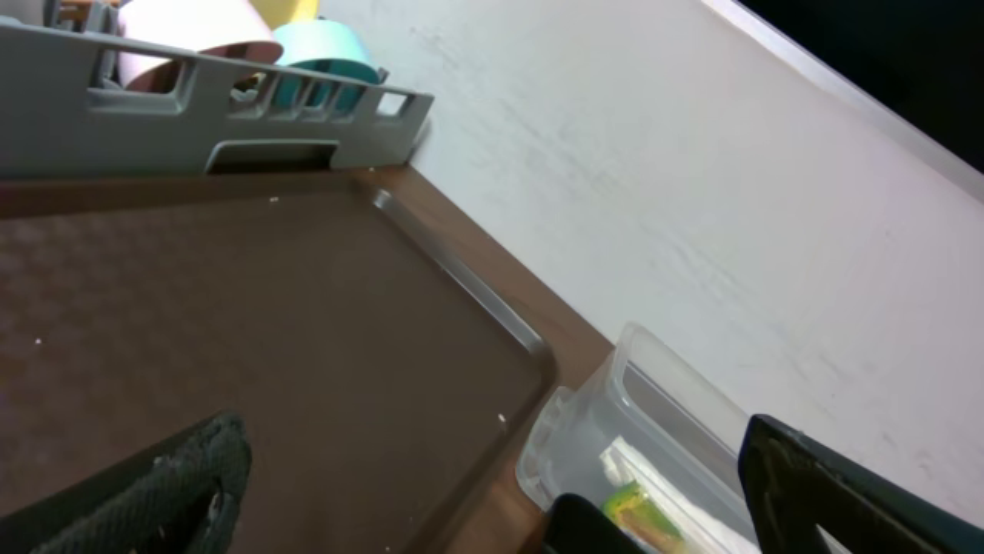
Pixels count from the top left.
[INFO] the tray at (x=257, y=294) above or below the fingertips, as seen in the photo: above
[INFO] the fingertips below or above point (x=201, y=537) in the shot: above
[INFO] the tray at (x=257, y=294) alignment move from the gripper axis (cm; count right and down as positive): -15.3, 7.7
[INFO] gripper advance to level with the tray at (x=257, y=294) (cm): 22.1
